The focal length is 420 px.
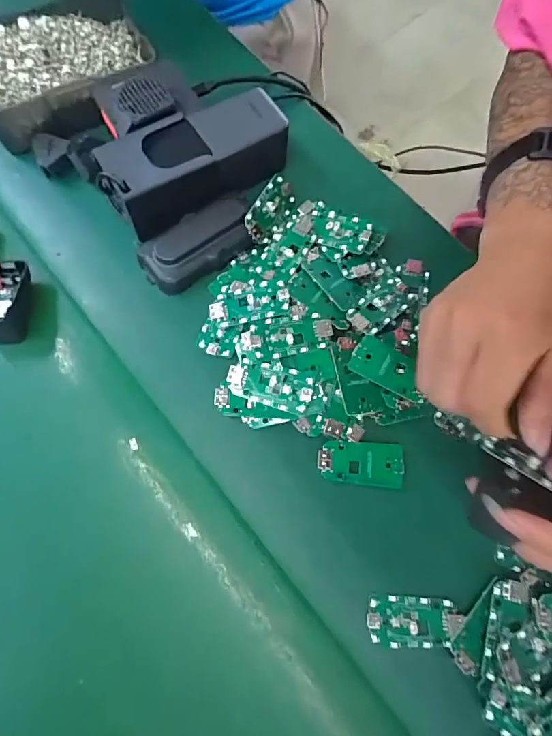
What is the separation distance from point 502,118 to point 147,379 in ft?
1.123

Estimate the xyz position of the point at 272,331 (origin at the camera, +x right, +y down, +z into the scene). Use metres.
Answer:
(-0.003, -0.028, 0.323)

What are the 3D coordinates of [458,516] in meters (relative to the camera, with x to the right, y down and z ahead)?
(0.143, 0.116, 0.328)

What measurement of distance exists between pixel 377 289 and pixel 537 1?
0.228 meters

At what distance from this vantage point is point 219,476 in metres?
0.320

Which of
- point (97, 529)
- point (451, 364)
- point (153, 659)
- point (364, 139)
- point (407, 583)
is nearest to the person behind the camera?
point (451, 364)

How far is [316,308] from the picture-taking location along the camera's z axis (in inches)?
13.25

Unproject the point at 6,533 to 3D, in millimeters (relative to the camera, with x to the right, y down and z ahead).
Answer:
(-475, 291, 740)

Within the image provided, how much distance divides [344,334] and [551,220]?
15.1cm

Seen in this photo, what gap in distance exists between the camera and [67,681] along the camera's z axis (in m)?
0.556

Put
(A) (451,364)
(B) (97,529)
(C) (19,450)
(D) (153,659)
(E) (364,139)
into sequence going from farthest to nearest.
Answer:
(E) (364,139), (C) (19,450), (B) (97,529), (D) (153,659), (A) (451,364)

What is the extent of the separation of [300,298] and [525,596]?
0.261 metres

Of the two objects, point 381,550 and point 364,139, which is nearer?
point 381,550

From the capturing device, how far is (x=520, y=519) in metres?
0.209

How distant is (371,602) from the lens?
288 millimetres

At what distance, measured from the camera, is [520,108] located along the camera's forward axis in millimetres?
311

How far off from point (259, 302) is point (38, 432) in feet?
2.570

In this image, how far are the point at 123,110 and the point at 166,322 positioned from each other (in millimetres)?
178

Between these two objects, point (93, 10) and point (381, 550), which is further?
point (93, 10)

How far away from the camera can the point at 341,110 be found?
4.239ft

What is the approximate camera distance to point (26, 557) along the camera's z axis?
0.710 m

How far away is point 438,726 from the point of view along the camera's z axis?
0.278 m

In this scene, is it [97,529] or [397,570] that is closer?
[397,570]
